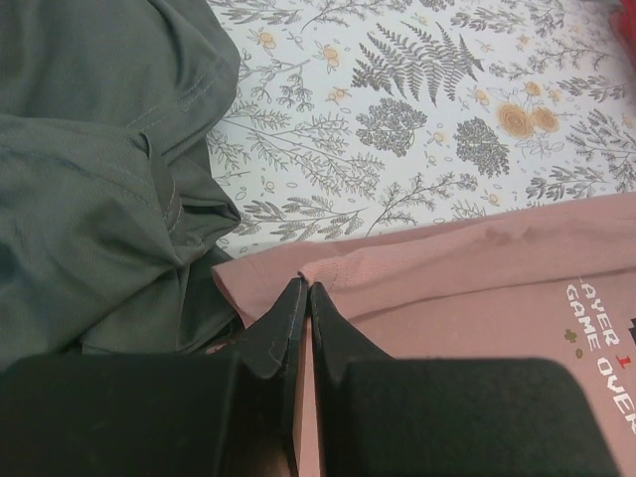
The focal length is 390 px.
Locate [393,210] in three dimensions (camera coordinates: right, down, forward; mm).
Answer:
(65, -25, 306)

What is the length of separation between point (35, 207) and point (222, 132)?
0.496ft

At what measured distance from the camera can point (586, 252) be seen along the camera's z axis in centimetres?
30.7

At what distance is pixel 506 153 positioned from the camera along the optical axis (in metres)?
0.361

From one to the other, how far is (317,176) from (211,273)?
11.9 centimetres

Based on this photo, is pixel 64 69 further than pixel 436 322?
No

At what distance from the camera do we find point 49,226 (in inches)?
6.11

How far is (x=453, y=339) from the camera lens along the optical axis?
0.277m

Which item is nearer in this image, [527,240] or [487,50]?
[527,240]

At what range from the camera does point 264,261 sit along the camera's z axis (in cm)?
24.2

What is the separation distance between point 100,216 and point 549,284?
0.326 meters

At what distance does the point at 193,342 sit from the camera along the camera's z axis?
19.8 centimetres

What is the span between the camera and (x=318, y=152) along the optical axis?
0.306 metres

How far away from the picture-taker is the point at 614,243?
0.311 metres

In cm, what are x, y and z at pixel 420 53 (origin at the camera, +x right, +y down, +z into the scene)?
(10.8, -18.4, 37.7)

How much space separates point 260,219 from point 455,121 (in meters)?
0.211

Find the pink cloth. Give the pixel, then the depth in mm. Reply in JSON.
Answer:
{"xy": [477, 268], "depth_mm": 278}

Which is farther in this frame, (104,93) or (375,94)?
(375,94)
